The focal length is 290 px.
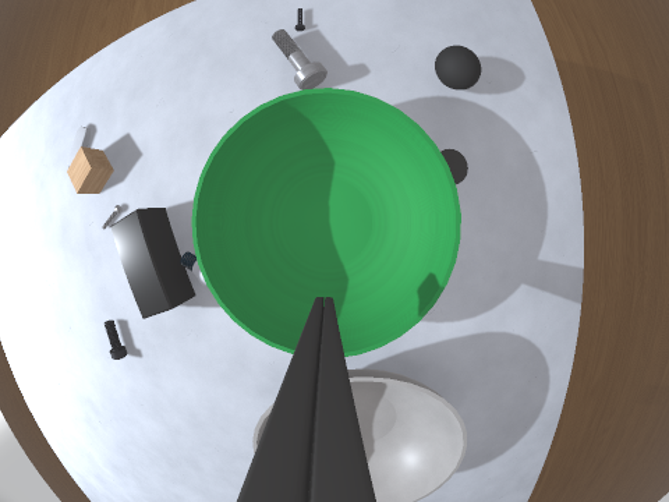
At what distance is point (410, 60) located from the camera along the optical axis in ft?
0.59

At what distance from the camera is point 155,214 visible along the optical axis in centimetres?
19.3

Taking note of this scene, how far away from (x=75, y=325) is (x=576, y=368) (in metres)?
1.52

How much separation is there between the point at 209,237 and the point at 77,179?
6.29 inches

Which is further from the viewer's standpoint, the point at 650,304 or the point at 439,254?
the point at 650,304

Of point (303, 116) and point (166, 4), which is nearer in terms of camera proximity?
point (303, 116)

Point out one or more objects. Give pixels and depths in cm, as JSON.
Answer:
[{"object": "ball", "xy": [457, 67], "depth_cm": 15.1}, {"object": "cap", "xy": [456, 165], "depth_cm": 17.4}, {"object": "block", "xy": [152, 261], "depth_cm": 17.7}, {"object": "bolt", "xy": [305, 70], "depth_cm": 16.6}, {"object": "bowl", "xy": [326, 219], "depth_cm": 19.7}]

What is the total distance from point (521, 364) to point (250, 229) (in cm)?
24.9

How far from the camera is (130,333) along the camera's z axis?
0.756 ft

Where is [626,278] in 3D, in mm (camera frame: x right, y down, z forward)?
(1239, 117, 794)

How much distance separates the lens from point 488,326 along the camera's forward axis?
0.668ft

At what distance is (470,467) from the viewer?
0.23m

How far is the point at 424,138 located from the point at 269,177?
0.10m

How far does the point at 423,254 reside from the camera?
0.17 metres

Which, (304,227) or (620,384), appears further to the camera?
(620,384)

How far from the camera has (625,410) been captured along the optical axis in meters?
0.88

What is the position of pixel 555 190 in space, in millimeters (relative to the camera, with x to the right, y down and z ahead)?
(177, -49, 184)

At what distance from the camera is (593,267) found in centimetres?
80.5
